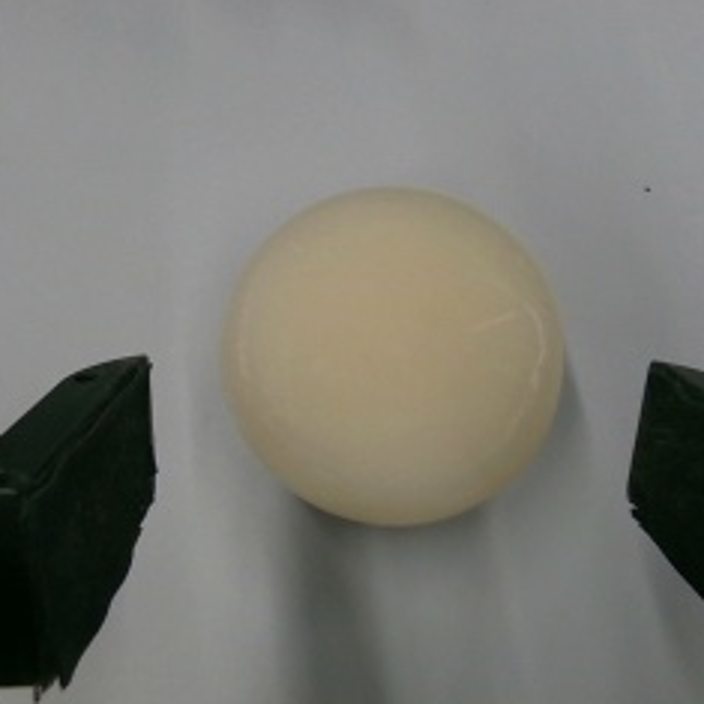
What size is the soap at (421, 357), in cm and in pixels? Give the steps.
Actual size ~ 6.1 cm
Endpoints: (223, 357), (561, 357)
Apparent size = 561 - 223 = 338 px
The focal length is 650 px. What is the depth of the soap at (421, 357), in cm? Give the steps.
Distance from the camera = focal length * actual size / apparent size = 650 * 6.1 / 338 = 11.7 cm
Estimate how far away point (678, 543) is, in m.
0.071
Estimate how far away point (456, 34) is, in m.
0.184
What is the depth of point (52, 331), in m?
0.159
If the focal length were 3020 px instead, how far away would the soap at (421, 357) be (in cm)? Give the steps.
Distance from the camera = focal length * actual size / apparent size = 3020 * 6.1 / 338 = 54.5 cm
